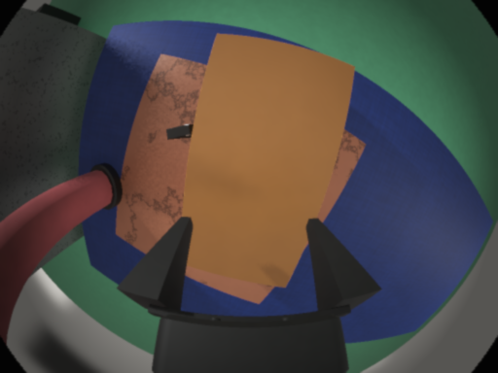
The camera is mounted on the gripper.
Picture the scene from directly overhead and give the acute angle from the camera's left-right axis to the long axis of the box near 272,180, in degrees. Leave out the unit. 78
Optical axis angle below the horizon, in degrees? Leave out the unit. 73
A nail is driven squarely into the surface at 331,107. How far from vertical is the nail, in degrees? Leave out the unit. 0
